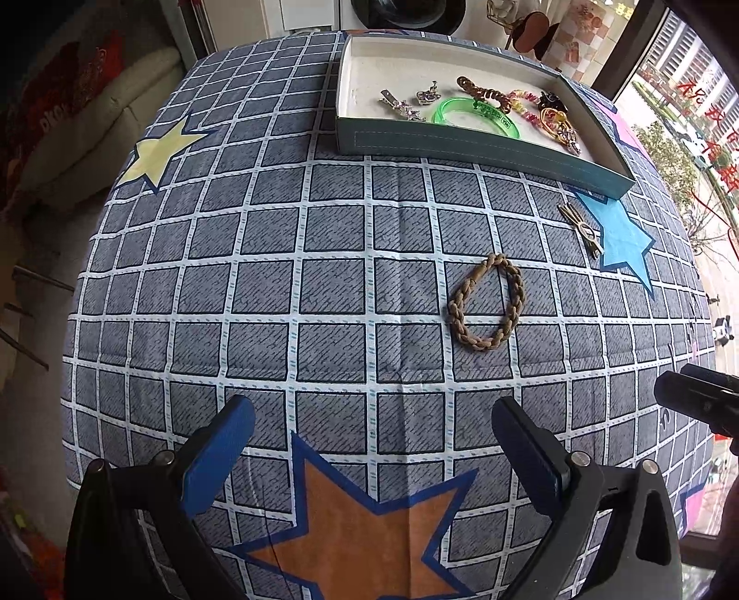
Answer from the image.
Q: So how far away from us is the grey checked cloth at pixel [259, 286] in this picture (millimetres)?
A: 163 mm
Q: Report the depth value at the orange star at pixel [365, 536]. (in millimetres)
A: 127 mm
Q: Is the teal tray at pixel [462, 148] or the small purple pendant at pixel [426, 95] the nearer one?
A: the teal tray
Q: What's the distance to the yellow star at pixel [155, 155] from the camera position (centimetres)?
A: 19.7 cm
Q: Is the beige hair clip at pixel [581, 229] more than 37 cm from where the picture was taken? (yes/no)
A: no
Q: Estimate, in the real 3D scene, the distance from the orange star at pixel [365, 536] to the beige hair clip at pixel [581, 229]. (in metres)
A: 0.272 m
